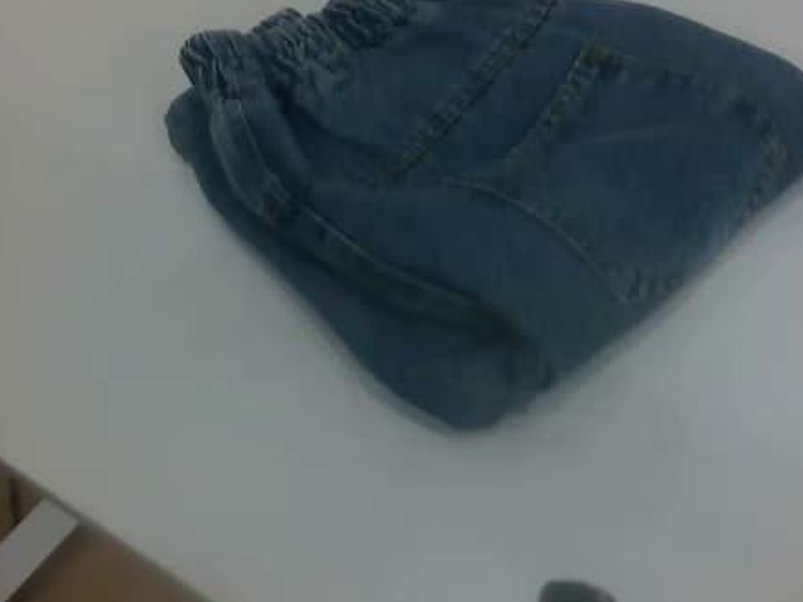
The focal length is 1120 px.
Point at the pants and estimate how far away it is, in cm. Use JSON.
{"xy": [533, 185], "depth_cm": 49.7}
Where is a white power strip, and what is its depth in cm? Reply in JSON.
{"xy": [13, 560], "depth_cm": 149.9}
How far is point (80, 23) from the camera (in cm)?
67.2
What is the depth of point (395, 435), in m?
0.50
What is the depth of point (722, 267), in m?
0.54
